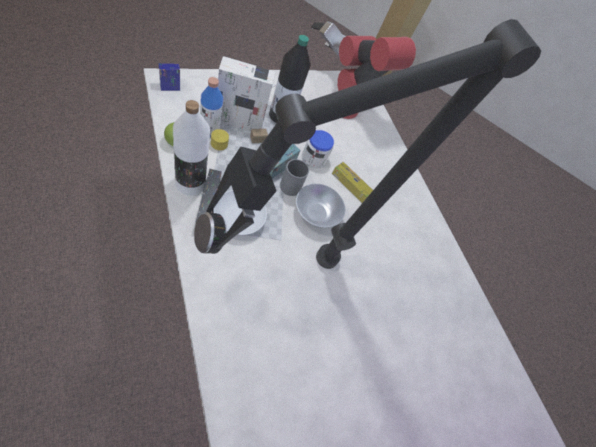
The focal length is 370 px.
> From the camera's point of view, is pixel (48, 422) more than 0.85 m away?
Yes.
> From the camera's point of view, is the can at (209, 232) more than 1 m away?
No.
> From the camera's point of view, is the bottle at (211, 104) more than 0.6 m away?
Yes.
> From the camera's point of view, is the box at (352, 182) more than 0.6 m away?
Yes.
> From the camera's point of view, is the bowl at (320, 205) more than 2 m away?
No.
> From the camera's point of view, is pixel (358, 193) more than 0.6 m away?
Yes.
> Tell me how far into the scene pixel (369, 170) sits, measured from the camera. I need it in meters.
1.329
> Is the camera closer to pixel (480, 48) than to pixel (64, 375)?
Yes.
